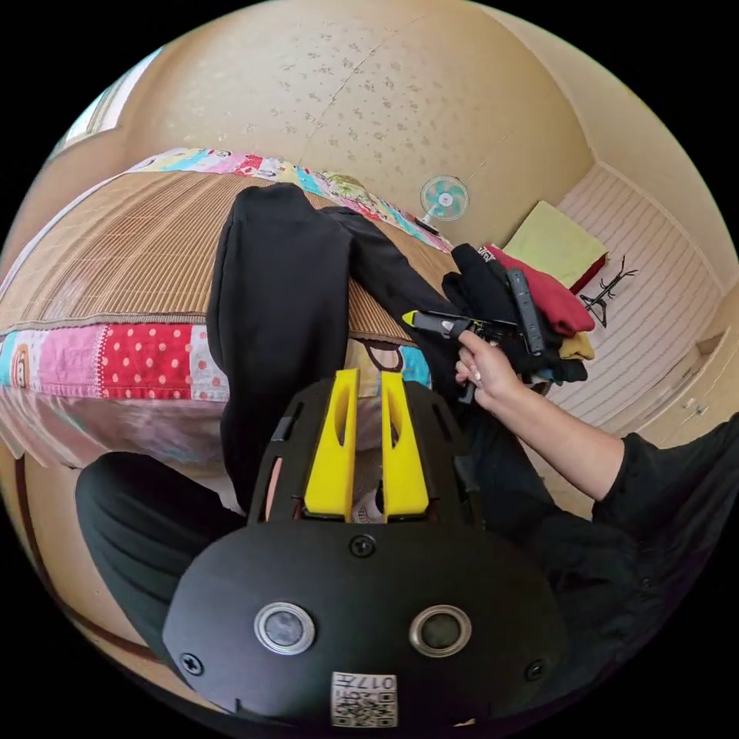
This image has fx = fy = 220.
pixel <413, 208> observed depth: 177 cm
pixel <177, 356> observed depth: 22 cm
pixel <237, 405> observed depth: 24 cm
